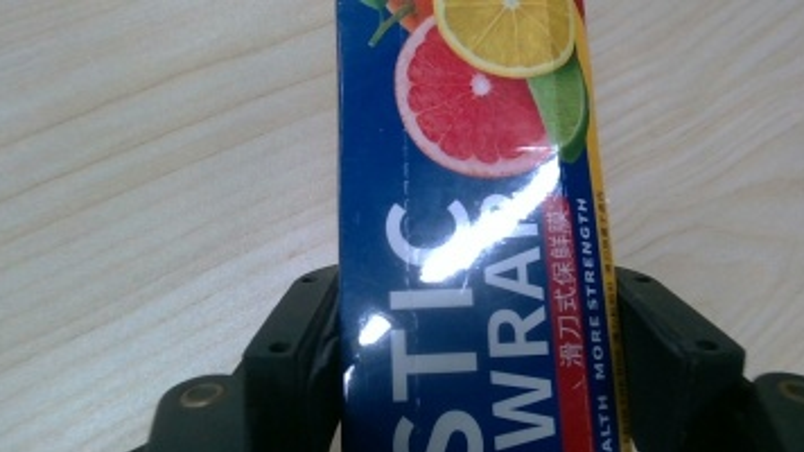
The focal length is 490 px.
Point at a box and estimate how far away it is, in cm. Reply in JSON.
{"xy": [486, 446], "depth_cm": 6.6}
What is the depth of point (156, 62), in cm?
13.3
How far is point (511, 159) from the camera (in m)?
0.077
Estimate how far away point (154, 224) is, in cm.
12.6
